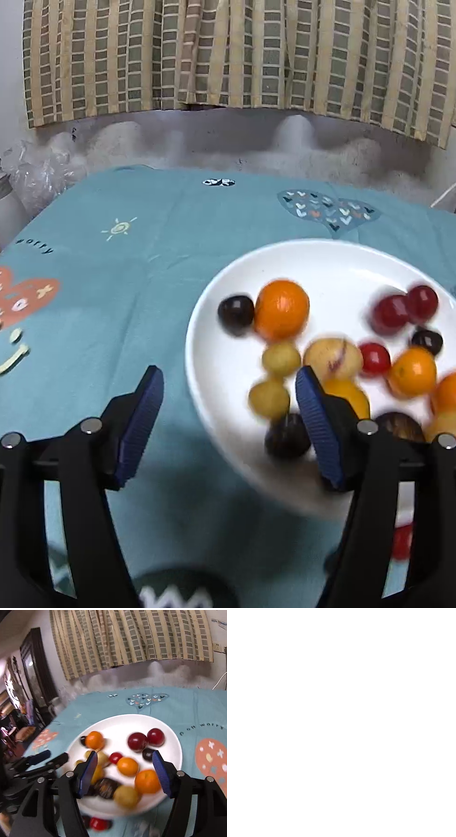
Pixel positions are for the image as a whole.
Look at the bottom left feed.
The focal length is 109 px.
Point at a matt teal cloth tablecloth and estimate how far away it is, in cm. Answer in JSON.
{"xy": [206, 708], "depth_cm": 27.2}
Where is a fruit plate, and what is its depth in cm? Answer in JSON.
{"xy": [109, 726], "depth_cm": 30.2}
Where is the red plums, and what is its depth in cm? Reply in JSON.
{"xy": [145, 740], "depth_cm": 20.7}
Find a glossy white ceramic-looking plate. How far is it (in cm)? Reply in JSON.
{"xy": [169, 731], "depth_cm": 21.8}
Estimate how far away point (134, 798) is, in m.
0.12
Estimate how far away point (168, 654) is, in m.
0.62
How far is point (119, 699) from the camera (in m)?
0.46
